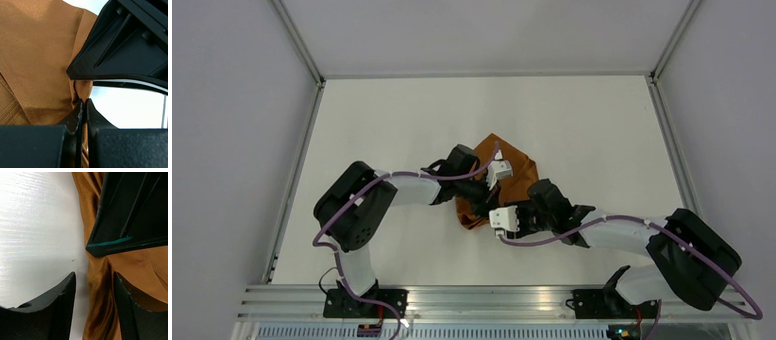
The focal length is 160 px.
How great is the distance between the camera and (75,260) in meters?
0.16

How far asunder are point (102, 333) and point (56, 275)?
68mm

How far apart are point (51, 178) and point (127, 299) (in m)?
0.12

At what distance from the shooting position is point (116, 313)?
14.0 centimetres

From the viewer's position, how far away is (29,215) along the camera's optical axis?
0.13 metres

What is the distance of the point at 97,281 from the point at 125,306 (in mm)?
50

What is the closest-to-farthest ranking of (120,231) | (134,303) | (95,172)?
1. (134,303)
2. (120,231)
3. (95,172)

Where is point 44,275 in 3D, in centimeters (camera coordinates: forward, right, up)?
(14.7, -3.6, -1.8)

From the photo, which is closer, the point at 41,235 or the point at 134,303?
the point at 134,303

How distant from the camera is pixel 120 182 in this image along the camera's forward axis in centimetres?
9.0

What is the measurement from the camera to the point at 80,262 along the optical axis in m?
0.16

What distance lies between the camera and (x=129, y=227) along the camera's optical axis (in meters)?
0.10

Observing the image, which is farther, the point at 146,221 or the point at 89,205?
the point at 89,205

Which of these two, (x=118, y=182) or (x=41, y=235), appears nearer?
(x=118, y=182)

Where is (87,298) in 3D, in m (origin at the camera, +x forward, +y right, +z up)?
(0.169, 0.004, -0.046)

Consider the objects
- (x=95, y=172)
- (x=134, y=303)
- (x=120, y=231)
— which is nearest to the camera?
(x=134, y=303)

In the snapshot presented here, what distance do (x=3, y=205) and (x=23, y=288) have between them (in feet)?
0.23

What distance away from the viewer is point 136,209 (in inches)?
3.48

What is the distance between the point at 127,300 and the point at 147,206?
5.4 cm

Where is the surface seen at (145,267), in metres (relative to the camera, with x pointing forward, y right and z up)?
(0.193, 0.079, -0.015)

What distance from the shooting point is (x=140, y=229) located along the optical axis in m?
0.09

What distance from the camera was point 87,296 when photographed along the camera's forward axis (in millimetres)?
168

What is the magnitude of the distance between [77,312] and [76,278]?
3.8 cm
